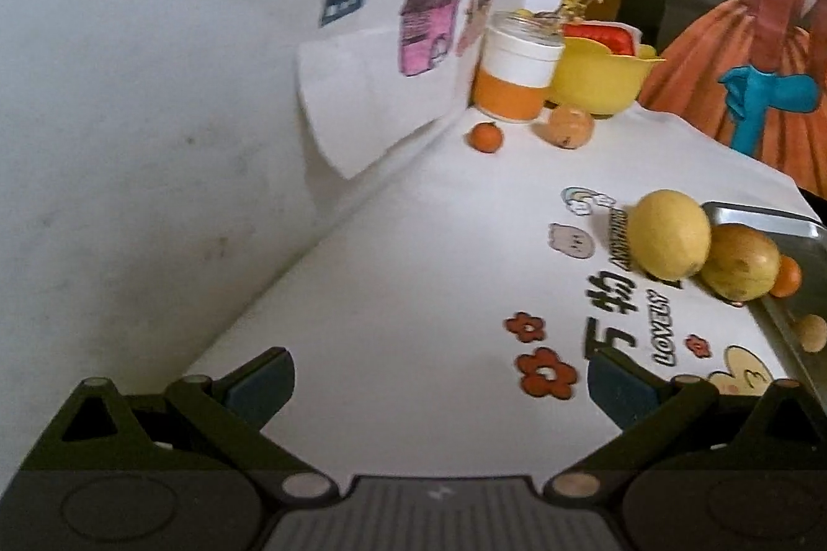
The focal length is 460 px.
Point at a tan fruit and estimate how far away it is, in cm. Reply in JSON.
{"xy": [666, 226], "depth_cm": 25.7}
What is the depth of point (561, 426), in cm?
17.8
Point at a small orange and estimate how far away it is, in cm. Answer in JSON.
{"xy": [790, 273], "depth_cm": 27.3}
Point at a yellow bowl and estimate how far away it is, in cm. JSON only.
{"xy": [597, 80], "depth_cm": 48.9}
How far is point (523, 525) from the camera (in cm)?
4.8
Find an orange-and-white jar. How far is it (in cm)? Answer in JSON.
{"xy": [521, 52], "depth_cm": 42.3}
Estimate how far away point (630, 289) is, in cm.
26.6
